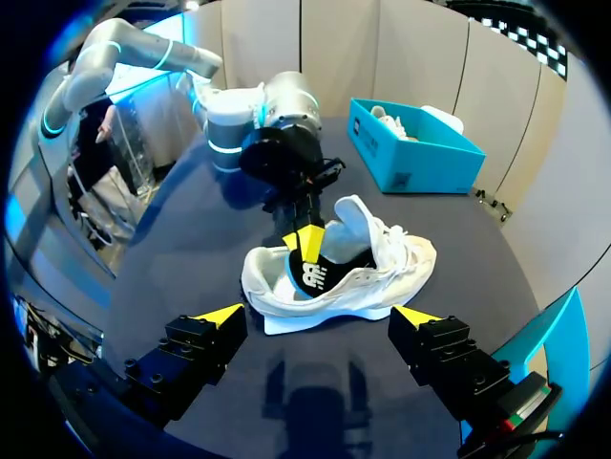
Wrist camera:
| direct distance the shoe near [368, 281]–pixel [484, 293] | 28.8 centimeters |
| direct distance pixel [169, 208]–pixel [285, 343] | 43.9 centimeters |
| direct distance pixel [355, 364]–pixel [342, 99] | 181.0 centimeters |
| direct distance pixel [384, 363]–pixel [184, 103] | 231.7 centimeters |
